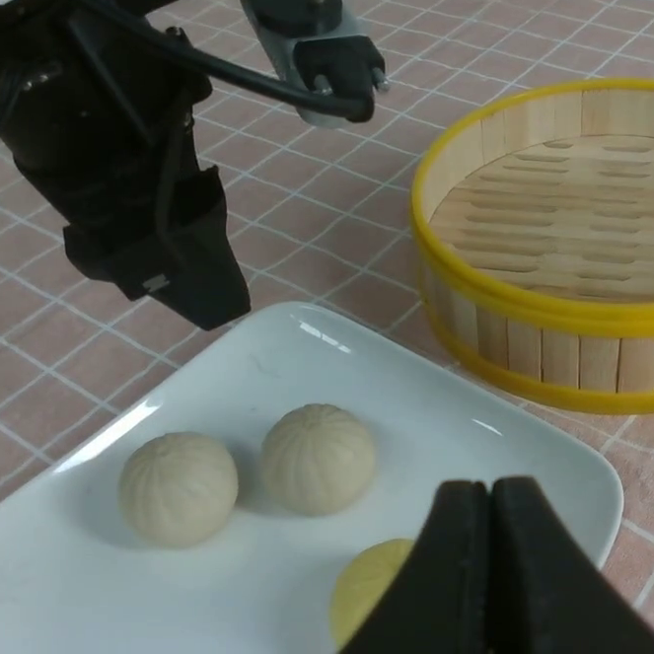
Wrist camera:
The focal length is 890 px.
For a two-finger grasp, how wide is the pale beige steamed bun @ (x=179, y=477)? I'd estimate 5.0 cm.
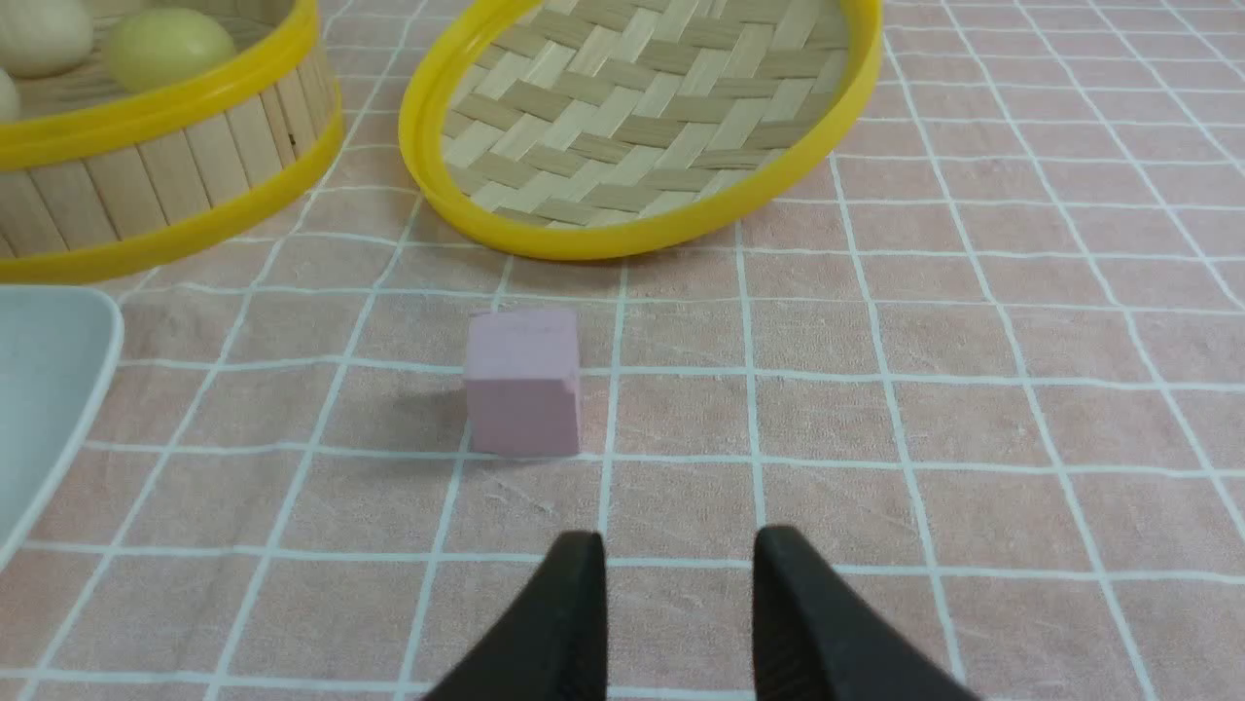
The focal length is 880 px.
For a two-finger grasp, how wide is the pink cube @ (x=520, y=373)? I'd estimate 3.5 cm.
